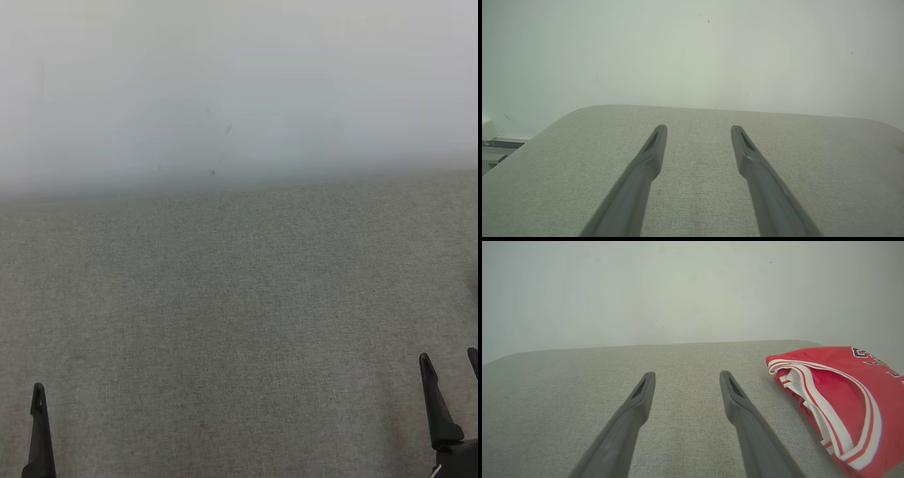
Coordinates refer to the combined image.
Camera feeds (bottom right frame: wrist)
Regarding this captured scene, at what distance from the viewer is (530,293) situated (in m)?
0.582

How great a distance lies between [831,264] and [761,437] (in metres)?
0.712

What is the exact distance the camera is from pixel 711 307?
1.934 feet

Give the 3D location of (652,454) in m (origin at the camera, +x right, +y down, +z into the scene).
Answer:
(-0.050, 0.100, 0.193)

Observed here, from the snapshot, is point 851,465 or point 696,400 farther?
point 696,400

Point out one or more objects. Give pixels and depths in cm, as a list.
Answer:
- garment (844, 406): 18.4 cm

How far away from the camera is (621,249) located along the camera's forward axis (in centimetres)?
50.8

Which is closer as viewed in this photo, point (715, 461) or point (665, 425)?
point (715, 461)

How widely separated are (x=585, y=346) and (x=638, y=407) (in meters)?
0.756

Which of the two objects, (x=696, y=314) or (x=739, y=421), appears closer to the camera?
(x=739, y=421)

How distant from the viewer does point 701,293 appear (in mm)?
567

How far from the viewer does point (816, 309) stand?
57.6 centimetres

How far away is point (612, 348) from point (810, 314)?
69.7cm

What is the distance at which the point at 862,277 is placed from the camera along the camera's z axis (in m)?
0.512

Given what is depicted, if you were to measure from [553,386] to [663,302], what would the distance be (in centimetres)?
42.8

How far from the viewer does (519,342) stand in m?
0.686

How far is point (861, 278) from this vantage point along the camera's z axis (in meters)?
0.513

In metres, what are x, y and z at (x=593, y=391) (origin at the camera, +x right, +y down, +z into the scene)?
(-0.180, 0.038, 0.288)
